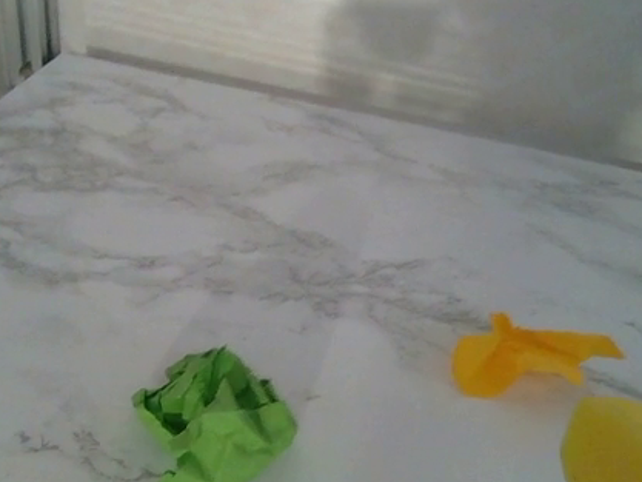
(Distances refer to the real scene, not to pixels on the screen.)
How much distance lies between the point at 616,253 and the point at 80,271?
306 mm

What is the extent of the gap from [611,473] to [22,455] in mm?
188

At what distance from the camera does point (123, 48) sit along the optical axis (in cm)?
50.1

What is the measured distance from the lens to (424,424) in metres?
0.248

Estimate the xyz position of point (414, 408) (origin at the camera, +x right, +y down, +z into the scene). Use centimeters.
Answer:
(3.8, 6.9, 25.4)

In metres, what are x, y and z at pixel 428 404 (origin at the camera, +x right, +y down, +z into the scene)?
(0.044, 0.068, 0.257)

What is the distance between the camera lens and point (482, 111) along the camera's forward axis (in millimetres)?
491

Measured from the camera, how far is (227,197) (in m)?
0.348

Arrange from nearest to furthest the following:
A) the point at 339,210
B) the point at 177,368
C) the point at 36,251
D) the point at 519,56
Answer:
the point at 177,368, the point at 36,251, the point at 339,210, the point at 519,56

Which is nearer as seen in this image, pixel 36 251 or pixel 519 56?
pixel 36 251

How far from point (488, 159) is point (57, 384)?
1.095 feet

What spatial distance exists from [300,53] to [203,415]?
1.194ft

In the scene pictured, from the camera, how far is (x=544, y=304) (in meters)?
0.325

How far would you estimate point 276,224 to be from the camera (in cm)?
33.6

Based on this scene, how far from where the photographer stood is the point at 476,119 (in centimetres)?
49.6

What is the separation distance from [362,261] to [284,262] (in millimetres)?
43

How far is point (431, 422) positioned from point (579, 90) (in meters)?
0.326

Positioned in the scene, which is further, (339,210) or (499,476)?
(339,210)

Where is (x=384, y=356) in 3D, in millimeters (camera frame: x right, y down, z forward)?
(27, 51, 273)

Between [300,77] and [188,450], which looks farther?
[300,77]

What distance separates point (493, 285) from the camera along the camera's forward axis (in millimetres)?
330

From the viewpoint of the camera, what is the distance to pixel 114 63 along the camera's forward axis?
0.464 meters

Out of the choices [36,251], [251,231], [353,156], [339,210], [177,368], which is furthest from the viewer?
[353,156]
